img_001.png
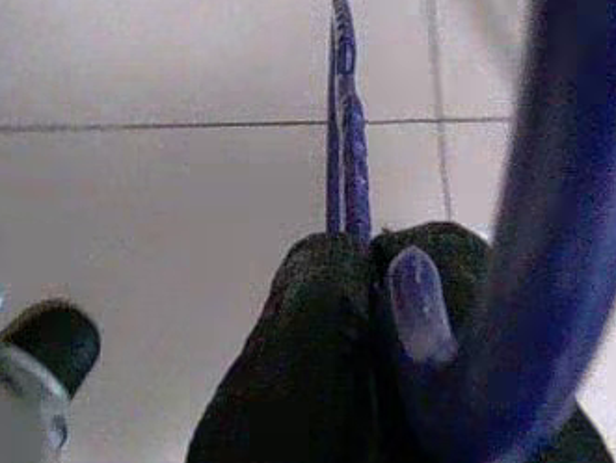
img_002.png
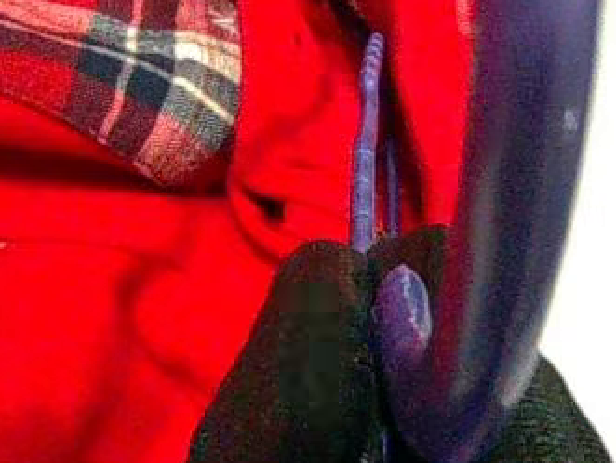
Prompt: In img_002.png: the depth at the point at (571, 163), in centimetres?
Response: Around 5.1 cm.

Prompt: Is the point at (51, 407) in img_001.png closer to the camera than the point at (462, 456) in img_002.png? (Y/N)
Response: N.

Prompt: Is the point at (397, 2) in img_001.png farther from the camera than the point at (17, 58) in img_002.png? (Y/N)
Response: Y.

